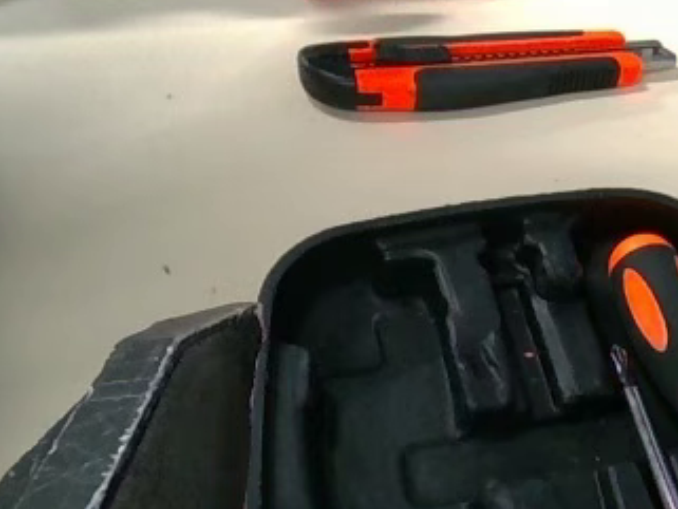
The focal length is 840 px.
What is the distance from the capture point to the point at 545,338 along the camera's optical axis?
0.226 metres

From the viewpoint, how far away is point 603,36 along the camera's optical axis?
1.110 ft

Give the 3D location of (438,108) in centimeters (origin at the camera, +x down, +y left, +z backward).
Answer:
(-5.6, -3.9, -32.7)

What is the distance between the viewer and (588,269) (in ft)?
0.790

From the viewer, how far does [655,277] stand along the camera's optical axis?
0.227 meters

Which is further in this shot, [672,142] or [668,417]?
[672,142]

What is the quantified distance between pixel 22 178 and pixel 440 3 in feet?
0.625

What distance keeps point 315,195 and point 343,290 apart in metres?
0.062

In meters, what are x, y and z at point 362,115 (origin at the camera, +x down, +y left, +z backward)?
(-0.053, -0.010, -0.330)

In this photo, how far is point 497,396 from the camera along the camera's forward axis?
0.697 feet

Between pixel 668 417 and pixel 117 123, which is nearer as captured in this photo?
pixel 668 417

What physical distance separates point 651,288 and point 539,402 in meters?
0.046

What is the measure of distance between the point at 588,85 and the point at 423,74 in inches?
2.64

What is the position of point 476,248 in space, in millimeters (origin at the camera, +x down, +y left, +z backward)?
(-2, -40, -244)

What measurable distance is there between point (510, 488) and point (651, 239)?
93 millimetres

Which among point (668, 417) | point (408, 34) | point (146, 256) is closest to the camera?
point (668, 417)

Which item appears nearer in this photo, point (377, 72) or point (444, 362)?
point (444, 362)

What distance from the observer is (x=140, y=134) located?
1.078ft

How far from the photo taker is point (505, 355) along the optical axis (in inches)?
8.66

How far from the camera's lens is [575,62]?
32.6 cm

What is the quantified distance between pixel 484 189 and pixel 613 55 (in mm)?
86

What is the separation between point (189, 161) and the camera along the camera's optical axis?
316 mm

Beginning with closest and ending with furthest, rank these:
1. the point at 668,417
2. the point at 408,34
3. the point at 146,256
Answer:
the point at 668,417, the point at 146,256, the point at 408,34
